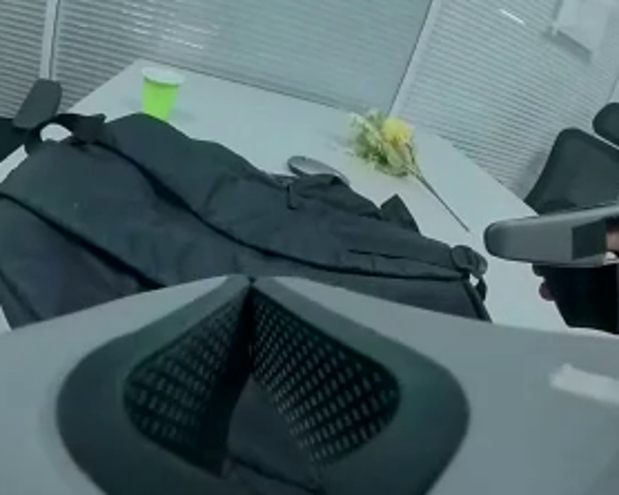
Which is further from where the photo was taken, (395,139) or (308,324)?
(395,139)

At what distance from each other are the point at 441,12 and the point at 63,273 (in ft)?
3.74

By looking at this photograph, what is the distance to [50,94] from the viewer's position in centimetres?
62.7

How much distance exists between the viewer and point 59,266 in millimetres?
179

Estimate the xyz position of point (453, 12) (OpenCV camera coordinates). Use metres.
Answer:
(0.489, -0.683, 0.861)

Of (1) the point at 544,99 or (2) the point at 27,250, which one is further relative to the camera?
(1) the point at 544,99

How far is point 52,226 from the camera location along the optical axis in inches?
7.52

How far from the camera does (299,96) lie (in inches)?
36.86

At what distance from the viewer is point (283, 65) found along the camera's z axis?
86.1cm

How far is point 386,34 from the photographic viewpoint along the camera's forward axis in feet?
2.84

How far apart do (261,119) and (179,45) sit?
0.38 meters

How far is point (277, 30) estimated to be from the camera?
787 millimetres

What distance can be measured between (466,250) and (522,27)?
1100 millimetres

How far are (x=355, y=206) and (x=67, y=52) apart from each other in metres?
0.91

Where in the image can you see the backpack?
(192, 210)

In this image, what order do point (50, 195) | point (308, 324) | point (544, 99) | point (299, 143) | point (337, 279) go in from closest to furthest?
point (308, 324)
point (50, 195)
point (337, 279)
point (299, 143)
point (544, 99)

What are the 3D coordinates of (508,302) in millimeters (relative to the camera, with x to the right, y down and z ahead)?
(260, 84, 448)

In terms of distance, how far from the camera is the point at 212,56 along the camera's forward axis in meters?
0.80
